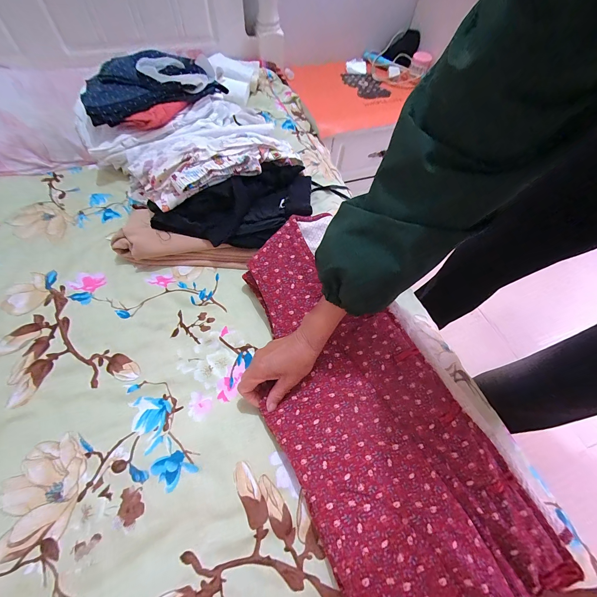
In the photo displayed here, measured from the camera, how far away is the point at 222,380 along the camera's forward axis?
1.361ft

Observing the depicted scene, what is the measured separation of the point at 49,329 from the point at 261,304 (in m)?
0.348

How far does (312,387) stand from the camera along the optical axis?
37.8cm

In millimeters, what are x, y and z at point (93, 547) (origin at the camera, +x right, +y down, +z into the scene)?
(-237, 287, 312)

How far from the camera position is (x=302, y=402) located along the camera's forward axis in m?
0.370

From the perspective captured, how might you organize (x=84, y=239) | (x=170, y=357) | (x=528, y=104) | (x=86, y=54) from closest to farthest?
(x=528, y=104) < (x=170, y=357) < (x=84, y=239) < (x=86, y=54)

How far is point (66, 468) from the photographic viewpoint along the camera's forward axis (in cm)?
35.3

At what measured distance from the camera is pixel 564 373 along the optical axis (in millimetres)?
450

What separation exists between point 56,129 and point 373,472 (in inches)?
35.98

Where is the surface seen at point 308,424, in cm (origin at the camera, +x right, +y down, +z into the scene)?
(1.3, 16.3, 35.2)

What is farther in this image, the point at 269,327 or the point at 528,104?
the point at 269,327

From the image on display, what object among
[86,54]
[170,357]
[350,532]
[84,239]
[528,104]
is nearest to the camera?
[528,104]

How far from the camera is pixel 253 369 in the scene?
14.40 inches

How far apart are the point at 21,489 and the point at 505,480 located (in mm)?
592

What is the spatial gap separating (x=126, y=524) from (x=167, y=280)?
35.1 cm

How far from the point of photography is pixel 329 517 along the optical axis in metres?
0.299

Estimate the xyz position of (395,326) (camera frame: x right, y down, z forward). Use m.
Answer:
(0.152, 0.044, 0.431)

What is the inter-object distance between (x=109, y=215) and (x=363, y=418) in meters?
0.626

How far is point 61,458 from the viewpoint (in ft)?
1.180

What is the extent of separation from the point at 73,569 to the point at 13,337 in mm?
341

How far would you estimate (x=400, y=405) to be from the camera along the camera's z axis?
0.365 m

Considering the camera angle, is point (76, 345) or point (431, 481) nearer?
point (431, 481)

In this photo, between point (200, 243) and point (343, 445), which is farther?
point (200, 243)
